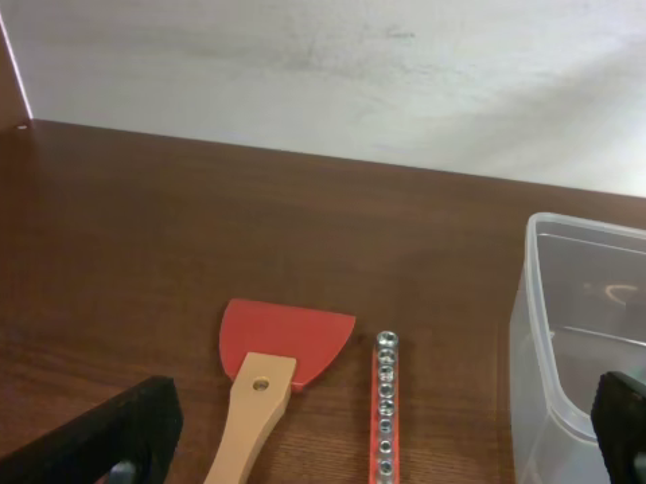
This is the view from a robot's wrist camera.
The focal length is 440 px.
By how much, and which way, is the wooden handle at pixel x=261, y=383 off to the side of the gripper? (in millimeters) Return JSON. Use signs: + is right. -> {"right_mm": -80}
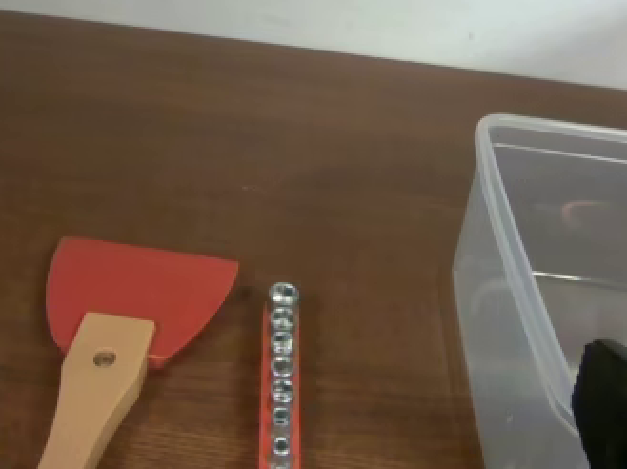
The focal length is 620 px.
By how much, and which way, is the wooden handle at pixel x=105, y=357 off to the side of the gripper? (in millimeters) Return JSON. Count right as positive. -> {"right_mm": -80}
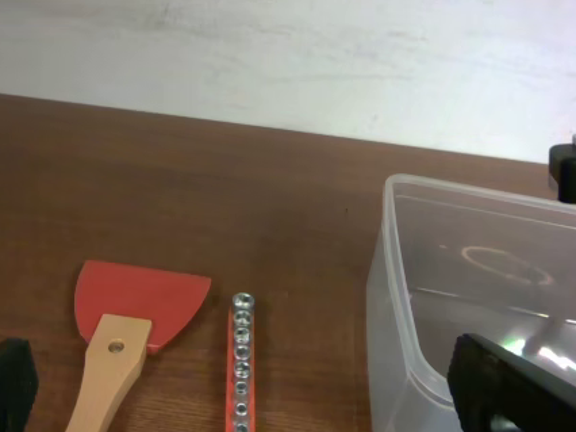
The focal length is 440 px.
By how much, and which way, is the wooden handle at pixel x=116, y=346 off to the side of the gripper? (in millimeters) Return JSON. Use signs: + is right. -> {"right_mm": -80}
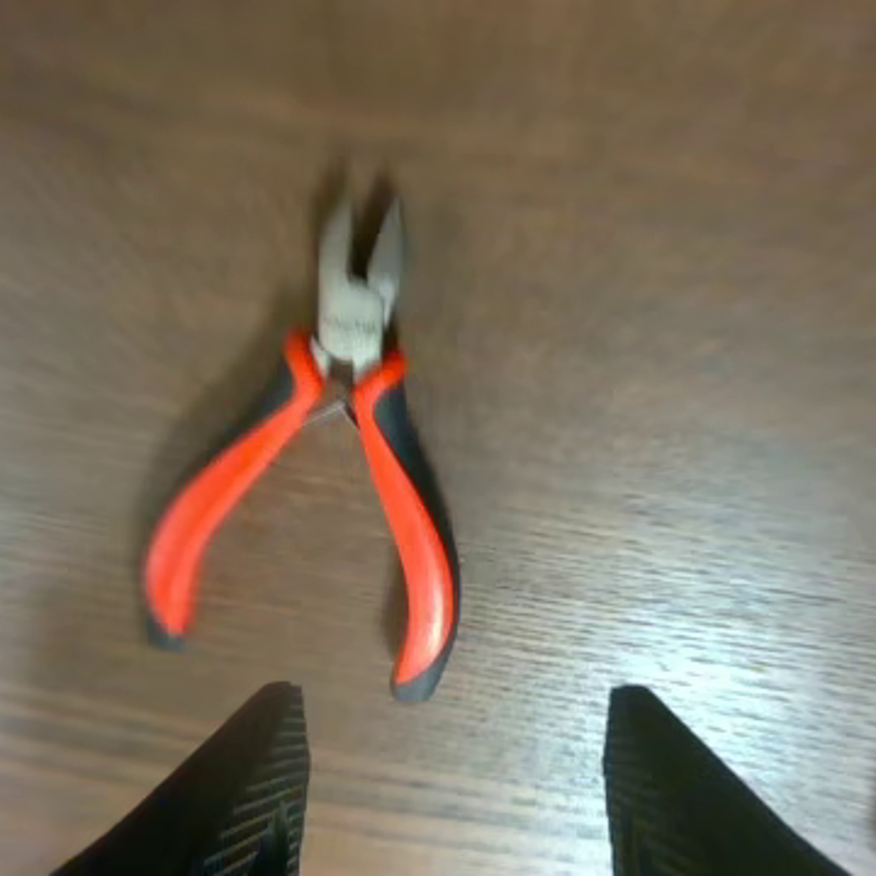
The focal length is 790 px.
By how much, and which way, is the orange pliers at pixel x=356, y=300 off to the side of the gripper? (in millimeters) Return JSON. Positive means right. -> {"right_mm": -19}
